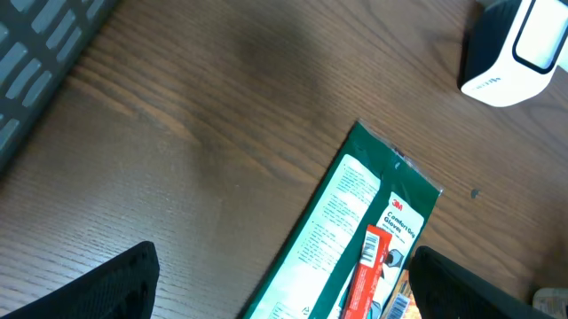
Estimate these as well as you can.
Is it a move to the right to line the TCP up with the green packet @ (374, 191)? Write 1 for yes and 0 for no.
1
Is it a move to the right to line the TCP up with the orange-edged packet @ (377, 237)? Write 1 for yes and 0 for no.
1
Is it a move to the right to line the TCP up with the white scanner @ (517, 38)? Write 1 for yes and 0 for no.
1
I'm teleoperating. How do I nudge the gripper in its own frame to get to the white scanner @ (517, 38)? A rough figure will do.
27 cm to the right, 5 cm up and 29 cm forward.
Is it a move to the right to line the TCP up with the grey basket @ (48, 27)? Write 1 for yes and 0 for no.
0
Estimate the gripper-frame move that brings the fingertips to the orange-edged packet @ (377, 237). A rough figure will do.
10 cm to the right, 13 cm down and 16 cm forward.
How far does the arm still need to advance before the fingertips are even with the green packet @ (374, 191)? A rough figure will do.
Roughly 19 cm.
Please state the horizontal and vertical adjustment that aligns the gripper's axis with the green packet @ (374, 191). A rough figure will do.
10 cm to the right and 9 cm down.
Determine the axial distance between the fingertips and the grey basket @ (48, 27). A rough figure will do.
Roughly 10 cm.
